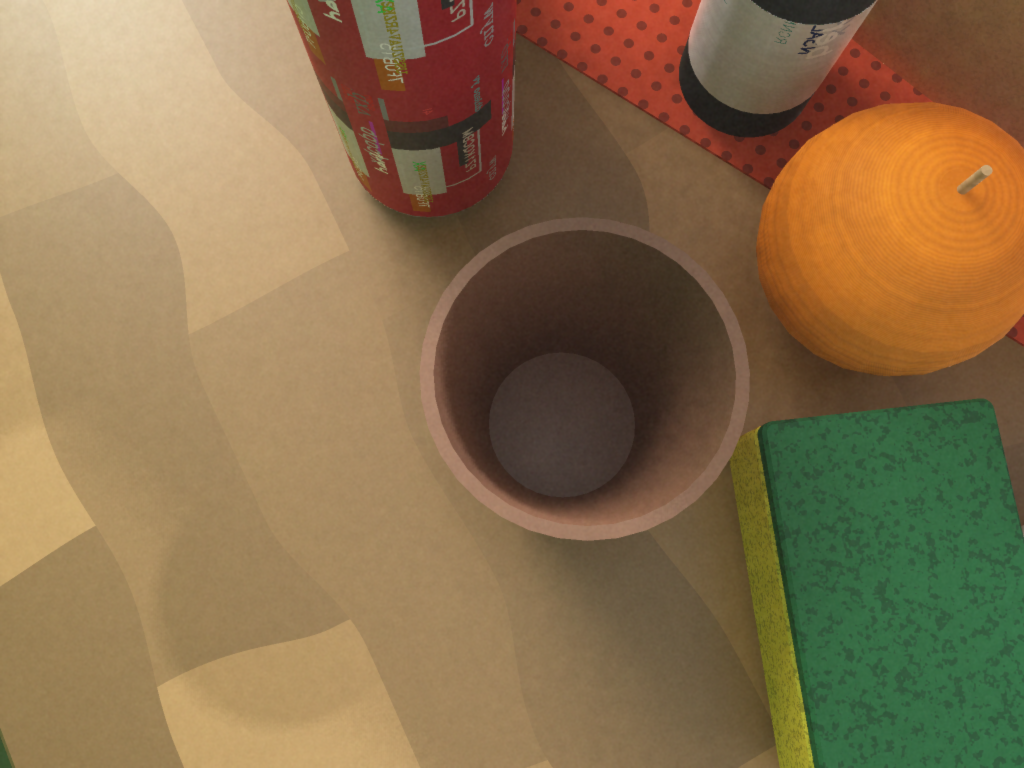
How far into the scene is the cup located at (x=584, y=378), counting from the camera? (in centimetres) Answer in JSON. -> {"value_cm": 25.3}
Would you say the spot at pixel (x=257, y=116) lies more than 12 cm from where the camera is? Answer in JSON. -> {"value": true}
Is it the spot at pixel (x=995, y=761) or the spot at pixel (x=694, y=33) that's farther from the camera? Answer in JSON. -> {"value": "spot at pixel (x=694, y=33)"}
